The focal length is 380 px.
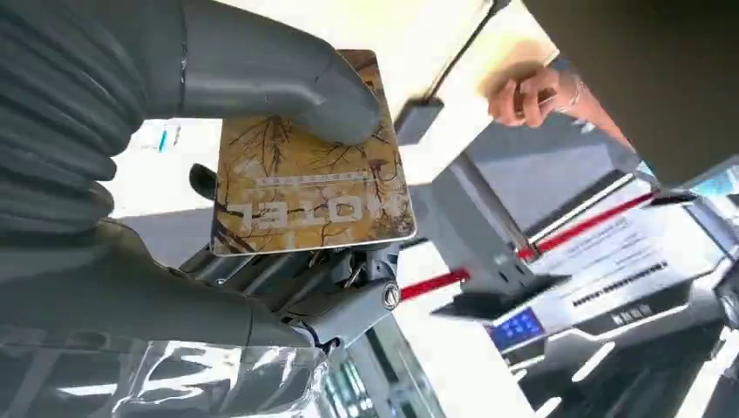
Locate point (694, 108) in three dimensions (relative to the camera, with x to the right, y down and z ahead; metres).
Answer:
(0.137, -0.044, 0.157)

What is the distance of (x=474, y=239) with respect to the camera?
1.442 metres

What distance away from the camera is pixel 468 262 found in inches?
56.91

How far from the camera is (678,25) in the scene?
165 millimetres

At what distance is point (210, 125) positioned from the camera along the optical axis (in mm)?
313

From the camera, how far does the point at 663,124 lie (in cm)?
16.7

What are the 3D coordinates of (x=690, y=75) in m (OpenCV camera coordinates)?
(0.137, -0.059, 0.160)

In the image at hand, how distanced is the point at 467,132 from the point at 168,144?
0.457m

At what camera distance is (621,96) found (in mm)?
184

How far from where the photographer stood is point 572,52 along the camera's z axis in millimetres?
210

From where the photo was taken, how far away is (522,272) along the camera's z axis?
140.1cm

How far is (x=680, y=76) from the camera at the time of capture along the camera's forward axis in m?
0.163

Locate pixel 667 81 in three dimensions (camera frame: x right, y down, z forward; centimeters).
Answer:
(13.3, -5.9, 16.7)
